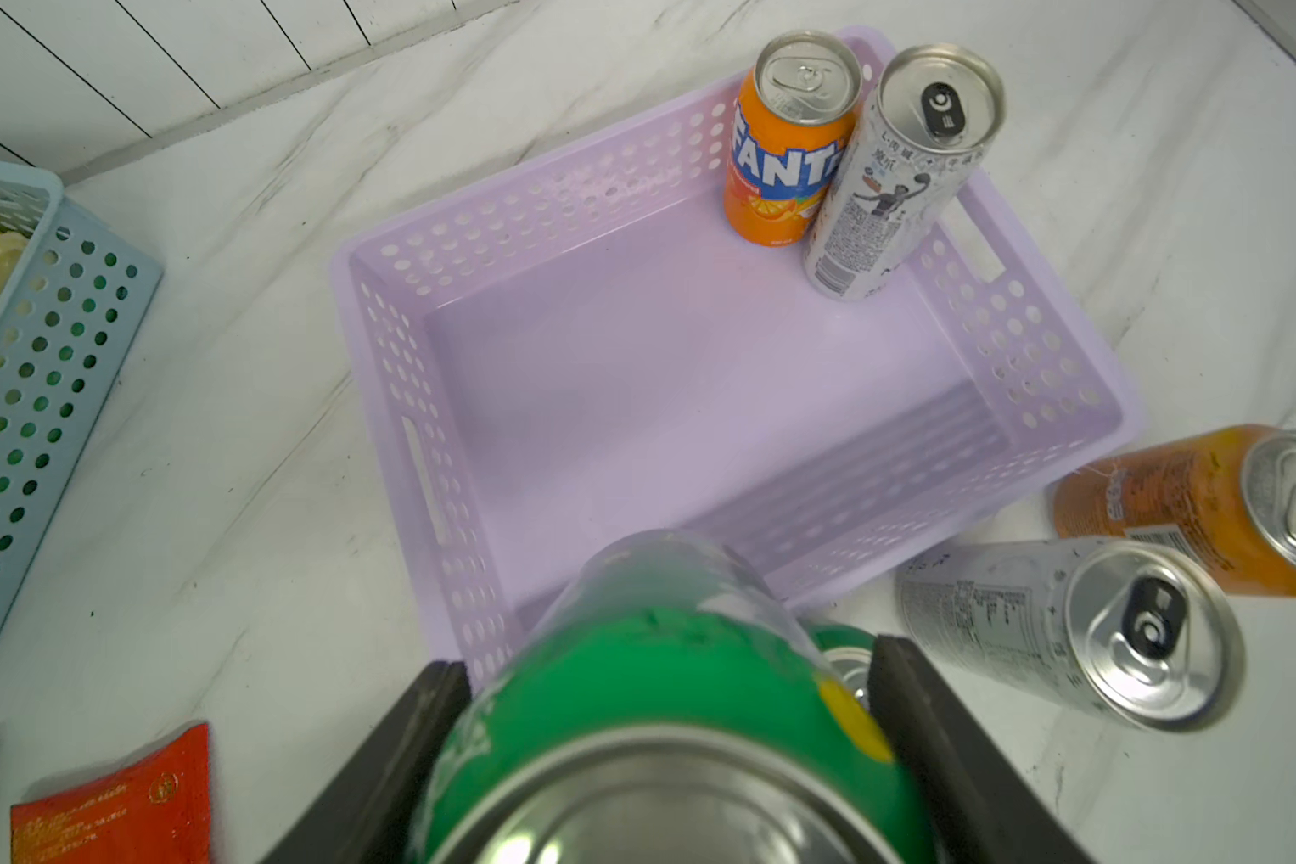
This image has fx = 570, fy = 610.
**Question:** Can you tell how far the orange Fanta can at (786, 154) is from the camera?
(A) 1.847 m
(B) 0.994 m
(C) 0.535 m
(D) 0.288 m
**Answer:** (D)

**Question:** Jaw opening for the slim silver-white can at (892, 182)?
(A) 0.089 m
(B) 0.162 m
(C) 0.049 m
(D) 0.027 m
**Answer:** (C)

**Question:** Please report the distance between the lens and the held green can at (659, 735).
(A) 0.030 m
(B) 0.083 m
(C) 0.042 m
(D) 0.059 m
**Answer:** (D)

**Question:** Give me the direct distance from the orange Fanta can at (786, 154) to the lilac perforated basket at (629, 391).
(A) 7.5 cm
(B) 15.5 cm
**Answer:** (B)

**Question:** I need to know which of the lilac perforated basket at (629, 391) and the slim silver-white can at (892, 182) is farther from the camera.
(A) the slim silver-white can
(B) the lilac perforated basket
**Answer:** (B)

